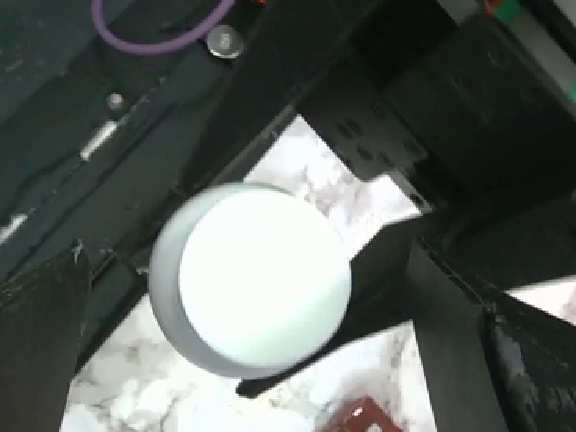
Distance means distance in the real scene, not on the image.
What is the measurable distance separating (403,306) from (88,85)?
0.36 meters

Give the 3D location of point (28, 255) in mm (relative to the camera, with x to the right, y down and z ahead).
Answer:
(-177, 27, 415)

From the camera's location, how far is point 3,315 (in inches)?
4.11

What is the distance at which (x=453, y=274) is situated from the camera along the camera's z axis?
0.402 ft

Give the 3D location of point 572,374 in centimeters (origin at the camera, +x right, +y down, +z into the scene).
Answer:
(3.4, 1.9, 7.6)

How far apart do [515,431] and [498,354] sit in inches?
0.44

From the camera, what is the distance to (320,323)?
137 mm

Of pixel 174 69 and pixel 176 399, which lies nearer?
pixel 176 399

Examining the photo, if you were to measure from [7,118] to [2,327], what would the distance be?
37.8 cm

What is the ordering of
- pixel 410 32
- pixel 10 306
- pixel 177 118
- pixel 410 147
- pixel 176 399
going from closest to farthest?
pixel 10 306, pixel 410 32, pixel 410 147, pixel 176 399, pixel 177 118

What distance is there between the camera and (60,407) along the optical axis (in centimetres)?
13.3

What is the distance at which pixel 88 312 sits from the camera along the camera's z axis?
418 millimetres

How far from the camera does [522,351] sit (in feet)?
0.29

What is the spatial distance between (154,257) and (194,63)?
0.36 m

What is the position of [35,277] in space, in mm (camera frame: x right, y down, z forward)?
(-51, 12, 122)

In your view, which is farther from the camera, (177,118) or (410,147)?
(177,118)

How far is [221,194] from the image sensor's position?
0.461ft

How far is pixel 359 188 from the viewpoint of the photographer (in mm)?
487

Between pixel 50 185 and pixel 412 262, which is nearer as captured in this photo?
pixel 412 262

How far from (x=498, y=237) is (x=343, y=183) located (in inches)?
13.57

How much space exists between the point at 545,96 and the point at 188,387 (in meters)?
0.34

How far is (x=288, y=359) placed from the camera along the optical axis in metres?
0.14

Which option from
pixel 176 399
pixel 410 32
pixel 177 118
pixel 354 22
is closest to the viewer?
pixel 354 22
